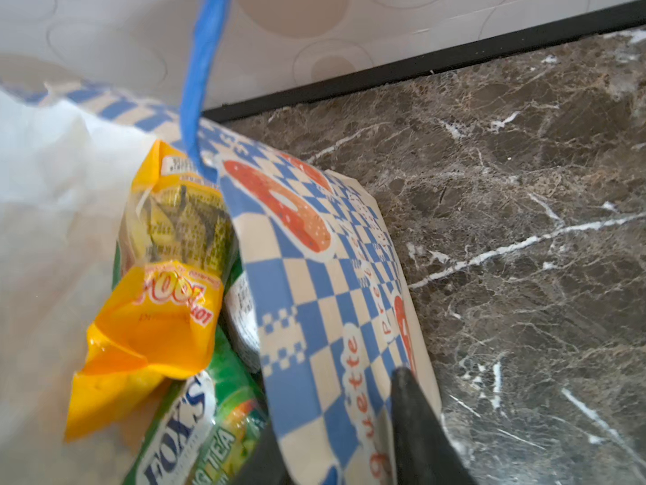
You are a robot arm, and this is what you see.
Q: If a level laser beam moves downward across the image from its top, which of the green packet seen at (198,427) or the orange gummy packet seen at (151,328) does it cross first?
Options: the orange gummy packet | the green packet
A: the orange gummy packet
Q: Would cropping away the right half of this picture keep the green packet seen at (198,427) in view?
Options: yes | no
A: yes
